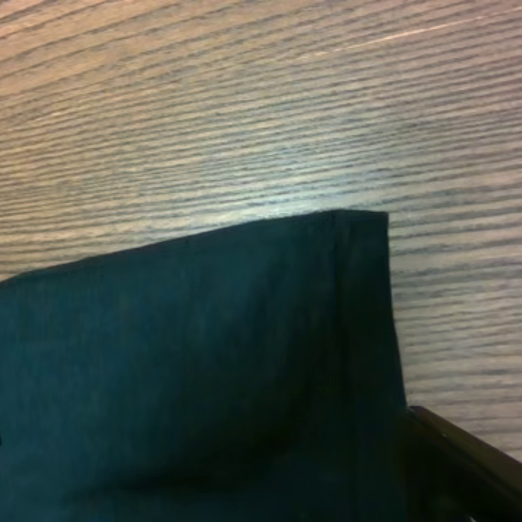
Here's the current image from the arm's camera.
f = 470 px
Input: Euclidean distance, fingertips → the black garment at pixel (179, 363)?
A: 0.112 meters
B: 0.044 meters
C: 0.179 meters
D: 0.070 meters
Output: D: 0.070 meters
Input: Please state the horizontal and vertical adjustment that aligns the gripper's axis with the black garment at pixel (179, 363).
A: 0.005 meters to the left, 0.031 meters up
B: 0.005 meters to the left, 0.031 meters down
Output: B: 0.005 meters to the left, 0.031 meters down
